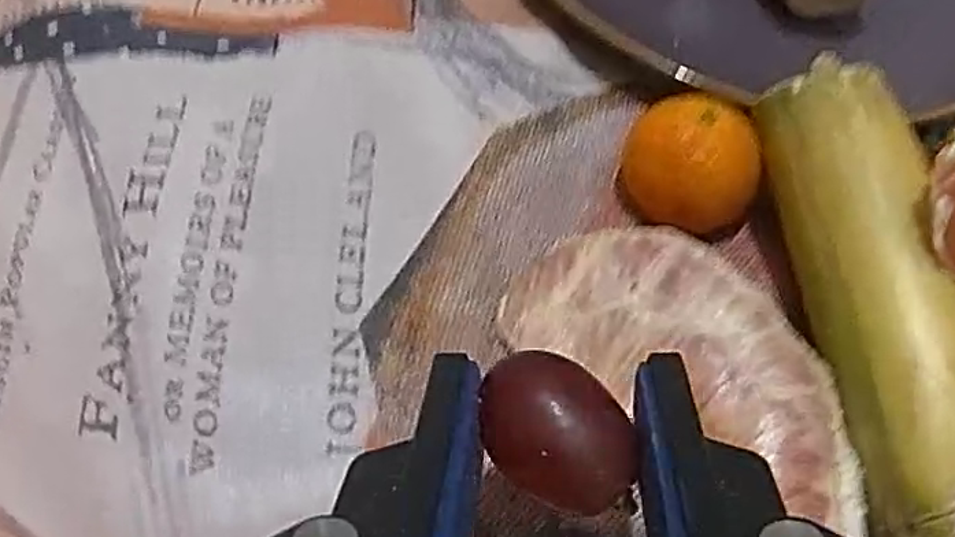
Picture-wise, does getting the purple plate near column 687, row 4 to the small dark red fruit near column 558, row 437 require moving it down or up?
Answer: down
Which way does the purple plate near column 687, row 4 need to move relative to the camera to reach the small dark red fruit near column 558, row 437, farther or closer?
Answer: closer
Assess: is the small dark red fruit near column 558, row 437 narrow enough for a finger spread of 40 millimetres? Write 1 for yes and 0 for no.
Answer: 1
